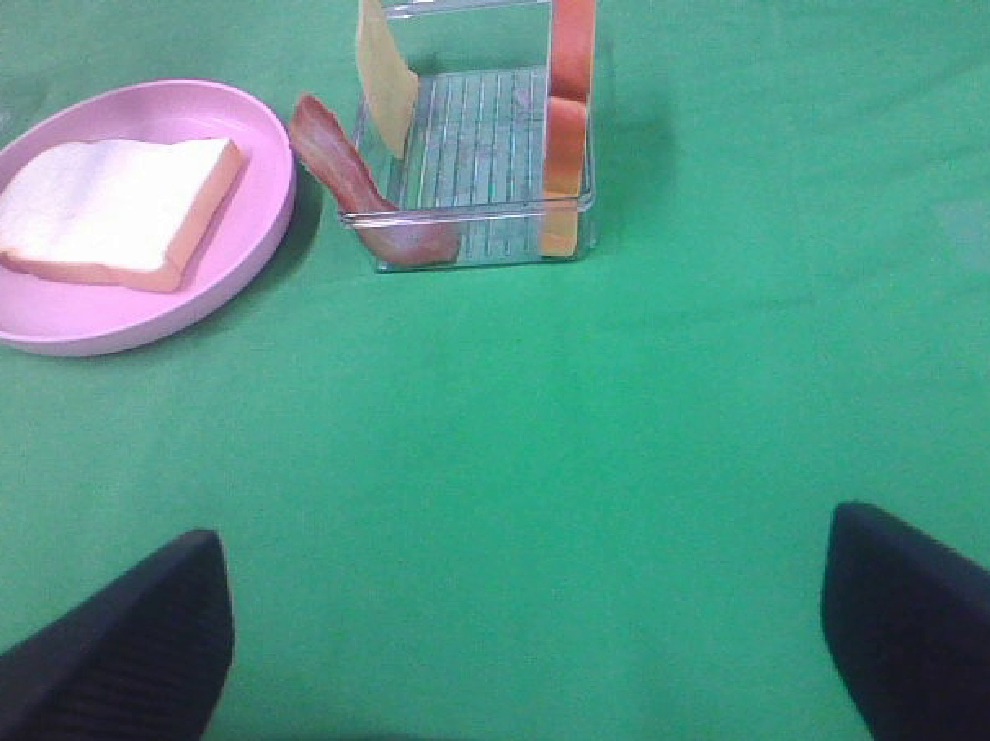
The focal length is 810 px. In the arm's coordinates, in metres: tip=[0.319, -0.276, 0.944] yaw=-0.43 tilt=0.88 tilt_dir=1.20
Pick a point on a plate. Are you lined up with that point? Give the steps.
Plate: at (250, 227)
Going straight down, the gripper lands at: (535, 727)
Offset right in the image ≈ -0.157 m
Offset up in the image ≈ 0.263 m
Image right, in the arm's axes = (cos(yaw), sin(yaw)) = (cos(-0.43), sin(-0.43)) = (0.909, -0.417)
Image up, in the arm's axes = (-sin(yaw), cos(yaw)) = (0.417, 0.909)
Move = offset right · image right + offset up · image up = -0.157 · (0.909, -0.417) + 0.263 · (0.417, 0.909) = (-0.033, 0.305) m
Goal = tip + move = (0.319, -0.276) + (-0.033, 0.305) = (0.286, 0.029) m
Length of the move = √((-0.033)² + 0.305²) = 0.307 m
Lined up (within 0.02 m)? 0.307 ≥ 0.02, so no
